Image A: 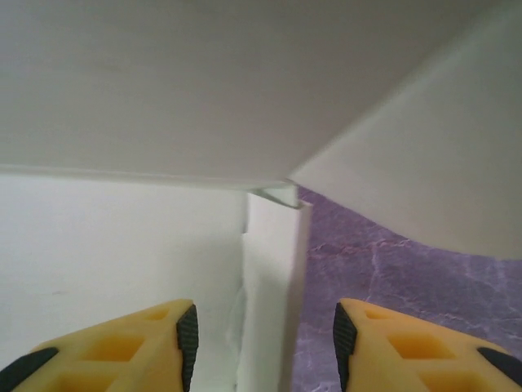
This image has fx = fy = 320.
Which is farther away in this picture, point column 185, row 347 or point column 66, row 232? point column 66, row 232
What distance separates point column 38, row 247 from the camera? 11 cm
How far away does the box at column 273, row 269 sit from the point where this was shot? 10 cm
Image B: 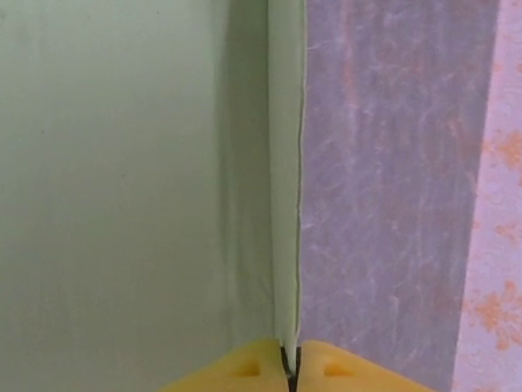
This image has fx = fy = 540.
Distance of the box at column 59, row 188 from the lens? 16 cm
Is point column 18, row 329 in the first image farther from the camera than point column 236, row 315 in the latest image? no
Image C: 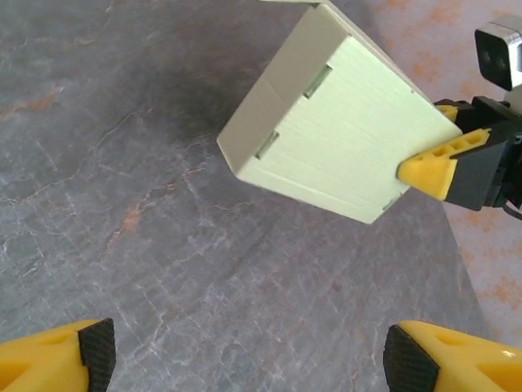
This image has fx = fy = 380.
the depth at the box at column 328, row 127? 23 cm
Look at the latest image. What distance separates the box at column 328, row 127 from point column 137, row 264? 16 cm
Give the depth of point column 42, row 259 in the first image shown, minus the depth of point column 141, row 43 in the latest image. -21 cm
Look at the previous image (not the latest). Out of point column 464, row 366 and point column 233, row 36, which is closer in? point column 233, row 36
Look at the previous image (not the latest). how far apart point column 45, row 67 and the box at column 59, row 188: 3 cm
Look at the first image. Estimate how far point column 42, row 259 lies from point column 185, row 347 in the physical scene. 7 cm
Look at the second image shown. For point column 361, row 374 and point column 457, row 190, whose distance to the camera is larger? point column 457, row 190
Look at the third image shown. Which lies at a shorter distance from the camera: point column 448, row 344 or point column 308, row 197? point column 448, row 344
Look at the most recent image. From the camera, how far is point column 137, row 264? 27 cm
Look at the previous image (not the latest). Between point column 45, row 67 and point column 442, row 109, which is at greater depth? point column 442, row 109
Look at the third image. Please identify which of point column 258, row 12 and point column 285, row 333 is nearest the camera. point column 285, row 333
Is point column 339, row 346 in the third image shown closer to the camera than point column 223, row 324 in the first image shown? no
